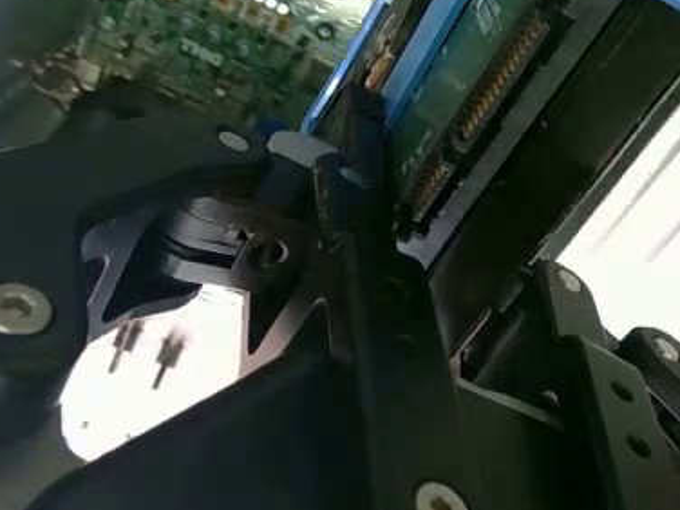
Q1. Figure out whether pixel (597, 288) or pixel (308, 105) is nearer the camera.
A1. pixel (308, 105)

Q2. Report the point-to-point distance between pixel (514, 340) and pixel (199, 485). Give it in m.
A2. 0.069 m

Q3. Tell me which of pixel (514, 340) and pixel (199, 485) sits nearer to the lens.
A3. pixel (199, 485)

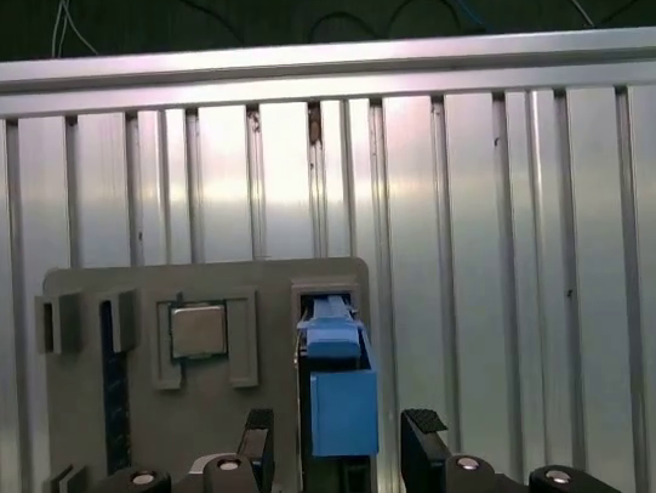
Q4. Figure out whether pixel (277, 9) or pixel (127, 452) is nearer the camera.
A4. pixel (127, 452)

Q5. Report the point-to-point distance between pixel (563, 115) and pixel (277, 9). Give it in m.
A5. 1.000 m

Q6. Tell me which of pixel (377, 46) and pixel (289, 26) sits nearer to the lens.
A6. pixel (377, 46)

